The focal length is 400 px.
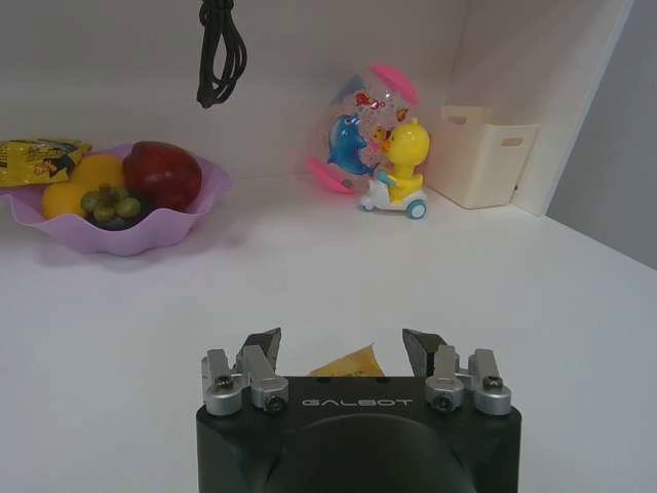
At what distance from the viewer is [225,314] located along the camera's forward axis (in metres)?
0.336

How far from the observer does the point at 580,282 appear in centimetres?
43.2

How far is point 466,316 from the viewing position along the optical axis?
14.34 inches

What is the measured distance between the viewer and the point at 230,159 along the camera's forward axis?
22.80 inches

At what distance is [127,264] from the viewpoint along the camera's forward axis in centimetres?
38.3

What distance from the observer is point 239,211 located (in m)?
0.503

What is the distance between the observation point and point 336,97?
56.3 centimetres

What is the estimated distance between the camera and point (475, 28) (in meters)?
0.624

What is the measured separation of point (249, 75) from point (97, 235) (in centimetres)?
30.5

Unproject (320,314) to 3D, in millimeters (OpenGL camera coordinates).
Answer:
(-2, -57, -348)

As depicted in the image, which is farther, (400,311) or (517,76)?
(517,76)

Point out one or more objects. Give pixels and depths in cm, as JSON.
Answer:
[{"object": "small yellow packet", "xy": [349, 362], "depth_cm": 22.9}]

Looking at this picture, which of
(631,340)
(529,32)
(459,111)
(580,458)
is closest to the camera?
(580,458)

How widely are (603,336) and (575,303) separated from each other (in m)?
0.048

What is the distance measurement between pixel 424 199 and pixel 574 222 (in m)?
0.368

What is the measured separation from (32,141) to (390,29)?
488 millimetres

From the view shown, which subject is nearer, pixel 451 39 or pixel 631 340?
pixel 631 340

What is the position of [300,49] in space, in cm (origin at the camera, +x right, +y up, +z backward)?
(-3.2, 27.3, -54.8)
